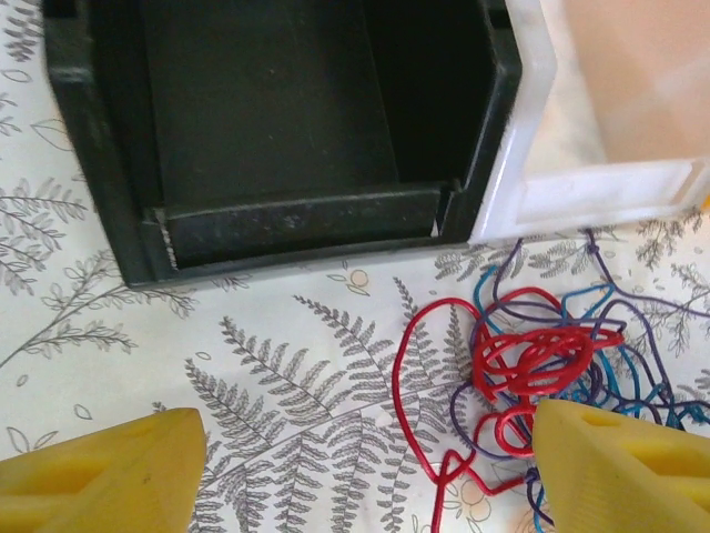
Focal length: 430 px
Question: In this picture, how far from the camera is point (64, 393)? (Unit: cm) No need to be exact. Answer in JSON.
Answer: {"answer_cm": 15}

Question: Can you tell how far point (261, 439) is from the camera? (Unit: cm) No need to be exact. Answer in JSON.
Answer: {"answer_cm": 16}

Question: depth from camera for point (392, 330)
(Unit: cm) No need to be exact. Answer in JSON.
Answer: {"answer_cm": 18}

